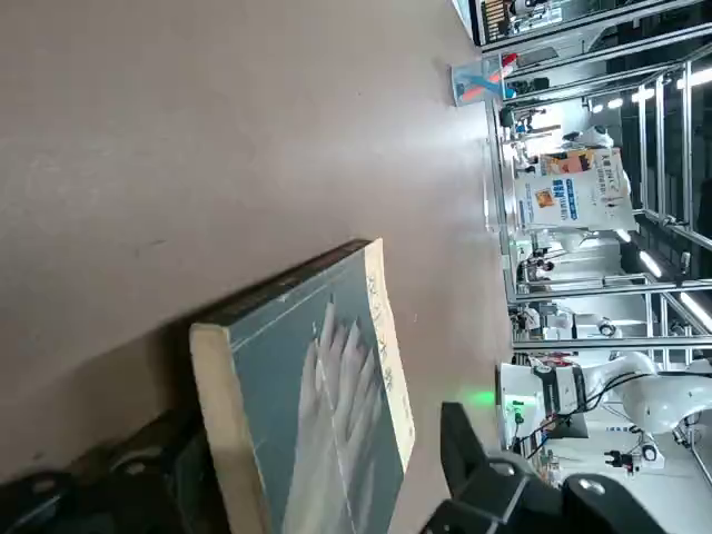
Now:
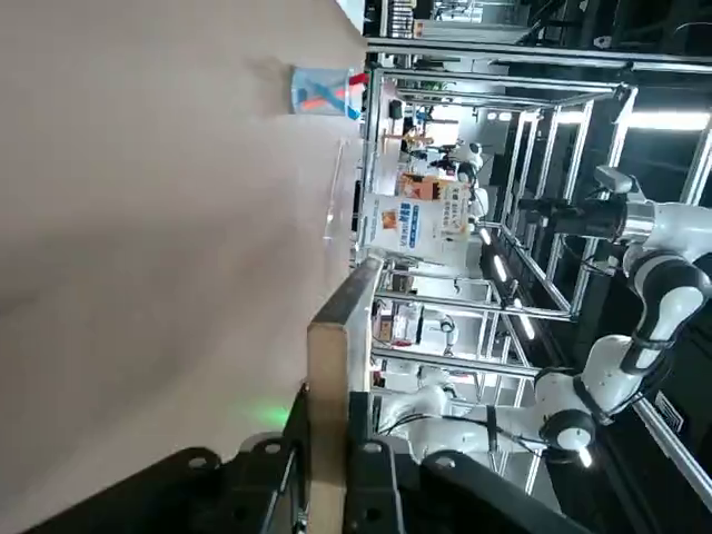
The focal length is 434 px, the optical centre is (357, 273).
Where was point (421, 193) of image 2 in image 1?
[569, 167]
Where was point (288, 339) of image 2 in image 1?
[483, 314]
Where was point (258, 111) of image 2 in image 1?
[441, 100]
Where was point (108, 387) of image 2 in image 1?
[419, 289]
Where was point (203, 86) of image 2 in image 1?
[419, 72]
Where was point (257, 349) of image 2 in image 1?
[470, 311]
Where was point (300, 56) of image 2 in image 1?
[451, 59]
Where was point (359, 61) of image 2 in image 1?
hidden
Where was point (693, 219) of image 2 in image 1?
out of view
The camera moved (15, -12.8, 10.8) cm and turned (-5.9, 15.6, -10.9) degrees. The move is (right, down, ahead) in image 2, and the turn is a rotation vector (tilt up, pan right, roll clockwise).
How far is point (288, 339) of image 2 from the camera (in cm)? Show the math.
Match in image 1: (483, 314)
Lens distortion: small
Corrected for the turn = (483, 314) rotated by (5.9, -15.6, 10.9) degrees = (356, 280)
Parallax in x = 356 - 288 = 68 px
Pixels from centre = 356 - 357 = -1 px
Depth = (focal length * move right - pixels from centre * move ahead) / parallax = (434 * 15 - (-1) * 10.8) / 68 = (6510 - (-10.8)) / 68 = 6520.8 / 68 = 95.9 cm
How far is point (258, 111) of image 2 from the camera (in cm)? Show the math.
Match in image 1: (441, 100)
Lens distortion: small
Corrected for the turn = (441, 100) rotated by (5.9, -15.6, 10.9) degrees = (360, 60)
Parallax in x = 360 - 258 = 102 px
Pixels from centre = 360 - 357 = 3 px
Depth = (focal length * move right - pixels from centre * move ahead) / parallax = (434 * 15 - 3 * 10.8) / 102 = (6510 - 32.4) / 102 = 6477.6 / 102 = 63.5 cm
